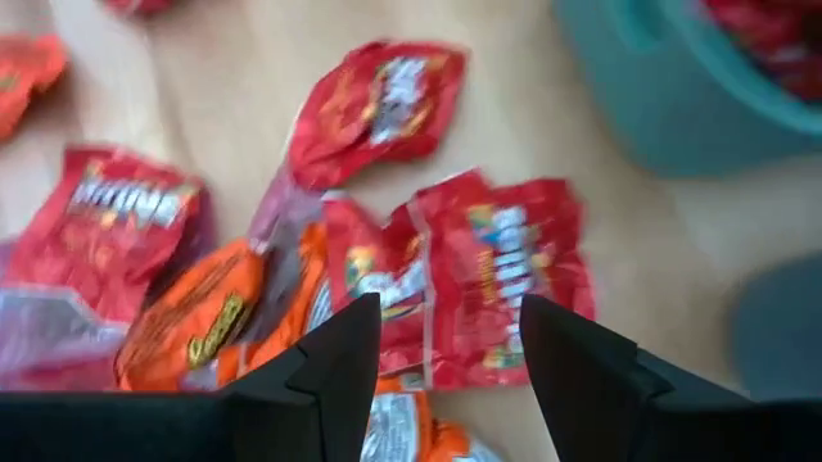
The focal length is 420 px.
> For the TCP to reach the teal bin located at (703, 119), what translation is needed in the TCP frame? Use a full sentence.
Move the gripper 7.3 centimetres right, 4.4 centimetres up and 2.7 centimetres forward.
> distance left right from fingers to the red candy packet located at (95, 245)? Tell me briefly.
Probably 14.0 centimetres left.
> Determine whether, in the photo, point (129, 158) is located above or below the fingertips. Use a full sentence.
Point (129, 158) appears above the fingertips in the photo.
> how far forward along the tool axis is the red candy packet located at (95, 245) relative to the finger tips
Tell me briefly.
About 5.9 centimetres, forward only.
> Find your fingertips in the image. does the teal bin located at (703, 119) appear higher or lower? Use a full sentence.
In the image, the teal bin located at (703, 119) appears higher than the fingertips.
